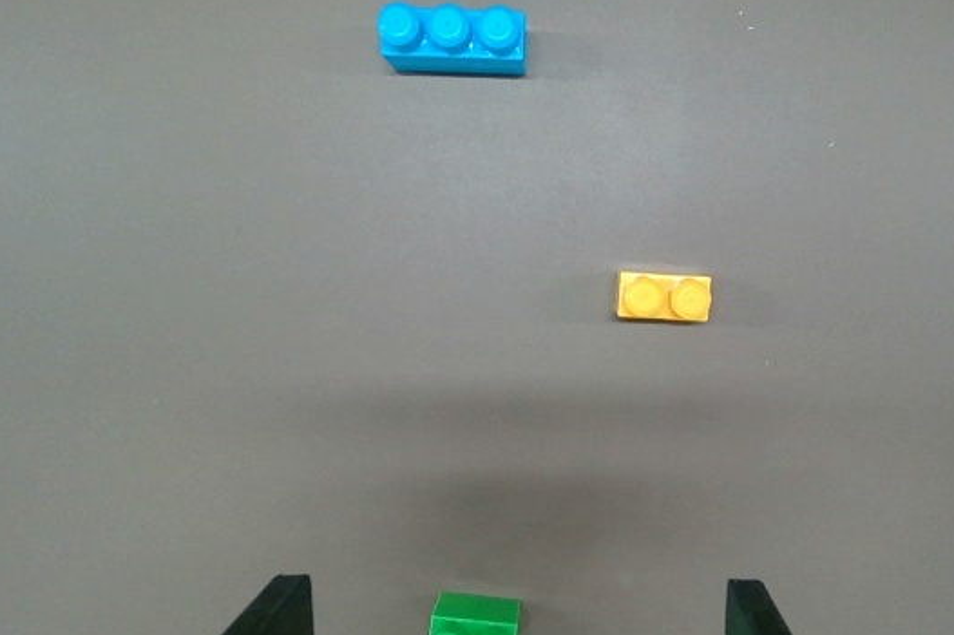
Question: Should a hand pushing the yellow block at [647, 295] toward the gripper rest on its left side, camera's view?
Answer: no

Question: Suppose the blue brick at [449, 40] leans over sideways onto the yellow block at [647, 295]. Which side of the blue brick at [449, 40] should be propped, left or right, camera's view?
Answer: right

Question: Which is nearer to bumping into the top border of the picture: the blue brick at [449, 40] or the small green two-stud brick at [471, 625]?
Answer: the blue brick

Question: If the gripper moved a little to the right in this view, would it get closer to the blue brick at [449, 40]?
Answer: no

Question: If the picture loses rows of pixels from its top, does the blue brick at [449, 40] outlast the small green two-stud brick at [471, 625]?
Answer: no

